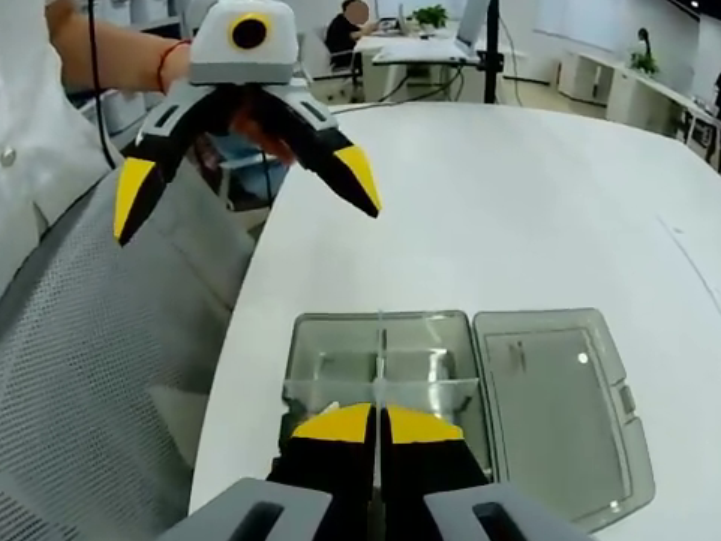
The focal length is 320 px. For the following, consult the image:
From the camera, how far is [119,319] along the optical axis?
0.204m

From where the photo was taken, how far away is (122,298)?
21.1 centimetres

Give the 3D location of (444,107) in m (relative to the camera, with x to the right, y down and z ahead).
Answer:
(0.185, -0.368, 0.628)

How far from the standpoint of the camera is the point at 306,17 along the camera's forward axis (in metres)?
3.533

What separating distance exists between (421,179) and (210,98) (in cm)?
29.4

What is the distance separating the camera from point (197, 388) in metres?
0.247

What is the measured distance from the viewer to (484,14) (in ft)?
1.720

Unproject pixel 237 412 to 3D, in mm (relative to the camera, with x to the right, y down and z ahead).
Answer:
(-92, 106, 207)

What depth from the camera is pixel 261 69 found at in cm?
18.1

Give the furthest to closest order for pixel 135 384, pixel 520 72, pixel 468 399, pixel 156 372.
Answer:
pixel 520 72 > pixel 156 372 > pixel 135 384 > pixel 468 399

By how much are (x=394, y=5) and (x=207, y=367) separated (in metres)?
4.971

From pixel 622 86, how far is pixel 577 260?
148.94 inches

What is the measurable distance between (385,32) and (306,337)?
3183mm

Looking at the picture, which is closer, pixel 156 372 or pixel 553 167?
pixel 156 372

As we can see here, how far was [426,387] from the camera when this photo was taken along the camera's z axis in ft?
0.540

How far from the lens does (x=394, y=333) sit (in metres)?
0.213

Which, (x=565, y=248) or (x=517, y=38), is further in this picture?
(x=517, y=38)

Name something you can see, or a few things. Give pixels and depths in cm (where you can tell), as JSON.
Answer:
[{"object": "thin clear divider", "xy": [379, 375]}, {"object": "box", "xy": [333, 349], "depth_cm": 22.4}, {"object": "mesh chair", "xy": [93, 394]}]
